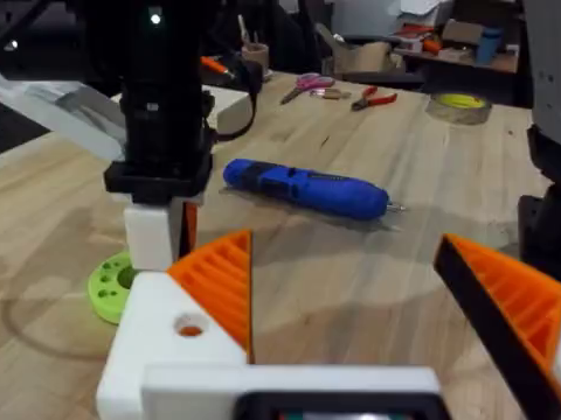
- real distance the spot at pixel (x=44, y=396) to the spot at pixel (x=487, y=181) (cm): 58.0
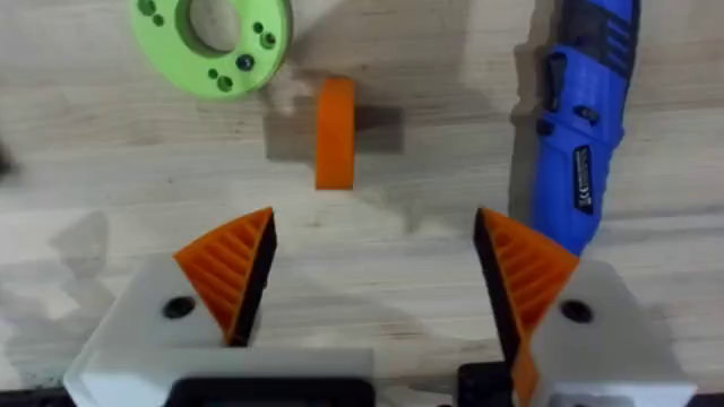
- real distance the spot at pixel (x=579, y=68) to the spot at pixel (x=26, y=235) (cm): 41.5
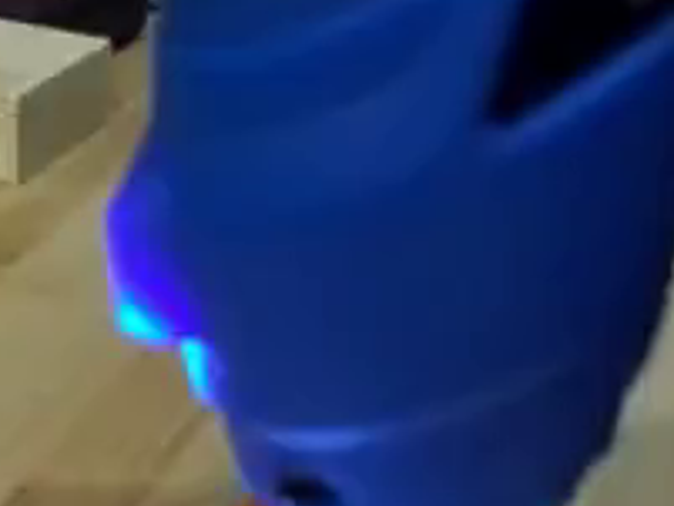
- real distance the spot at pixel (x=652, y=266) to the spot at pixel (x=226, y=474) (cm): 34.6
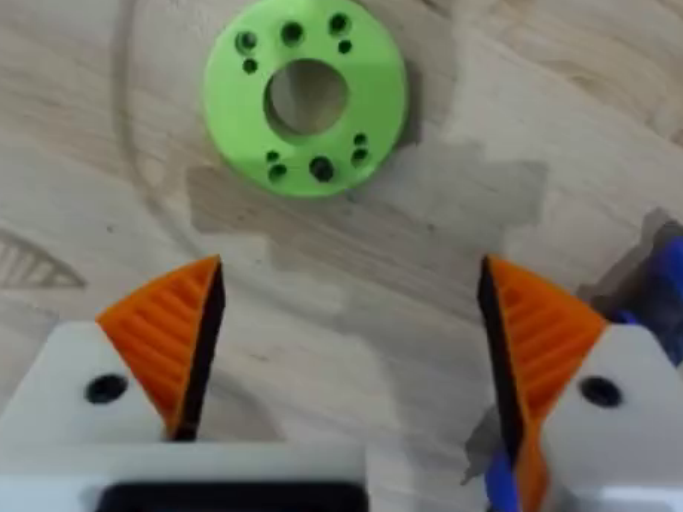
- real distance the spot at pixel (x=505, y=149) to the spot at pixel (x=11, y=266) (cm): 26.1
